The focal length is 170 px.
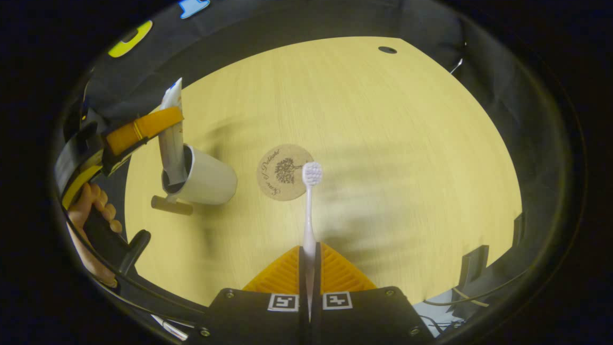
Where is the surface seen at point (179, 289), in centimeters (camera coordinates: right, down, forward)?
(-27.3, 26.8, 20.7)

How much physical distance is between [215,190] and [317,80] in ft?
1.00

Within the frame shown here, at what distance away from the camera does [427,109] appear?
0.24m

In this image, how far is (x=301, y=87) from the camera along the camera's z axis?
0.32m

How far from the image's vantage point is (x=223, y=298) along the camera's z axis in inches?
2.23

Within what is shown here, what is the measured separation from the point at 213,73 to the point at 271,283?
69.3cm

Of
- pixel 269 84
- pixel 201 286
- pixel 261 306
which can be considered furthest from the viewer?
pixel 269 84

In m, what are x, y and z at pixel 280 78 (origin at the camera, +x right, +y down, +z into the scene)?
(-0.058, -0.248, 0.351)

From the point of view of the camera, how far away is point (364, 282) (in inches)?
3.21

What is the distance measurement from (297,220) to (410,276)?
18.4 cm

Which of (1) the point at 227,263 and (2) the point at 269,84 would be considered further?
(2) the point at 269,84

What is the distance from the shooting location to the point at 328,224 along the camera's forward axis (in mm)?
212

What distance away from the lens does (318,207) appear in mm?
223

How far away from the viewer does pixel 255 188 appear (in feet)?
0.81

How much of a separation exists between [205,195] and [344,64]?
0.42 meters

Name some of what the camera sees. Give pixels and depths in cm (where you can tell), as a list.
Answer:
- white cup (202, 177): 17.9 cm
- cork coaster (281, 171): 24.6 cm
- toothbrush (308, 208): 15.2 cm
- toothpaste tube (169, 139)

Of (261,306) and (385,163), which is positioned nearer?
(261,306)

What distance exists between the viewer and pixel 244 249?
0.22 meters
